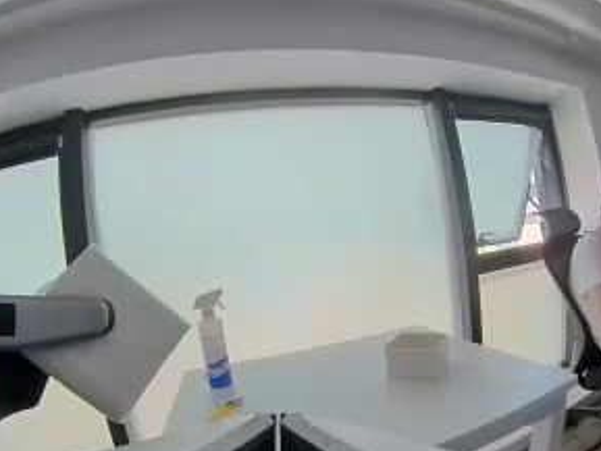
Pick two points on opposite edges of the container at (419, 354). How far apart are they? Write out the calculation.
Actual size ≈ 13.4 cm
Edges: (387, 355), (448, 355)
Apparent size = 448 − 387 = 61 px
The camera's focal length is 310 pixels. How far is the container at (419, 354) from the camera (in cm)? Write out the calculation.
Distance = focal length × actual size ÷ apparent size = 310 × 13.4 ÷ 61 = 68.1 cm
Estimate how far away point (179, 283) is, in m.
1.25
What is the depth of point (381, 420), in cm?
50.4
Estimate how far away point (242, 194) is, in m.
1.29
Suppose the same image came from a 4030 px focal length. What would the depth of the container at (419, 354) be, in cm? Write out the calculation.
Distance = focal length × actual size ÷ apparent size = 4030 × 13.4 ÷ 61 = 885.3 cm
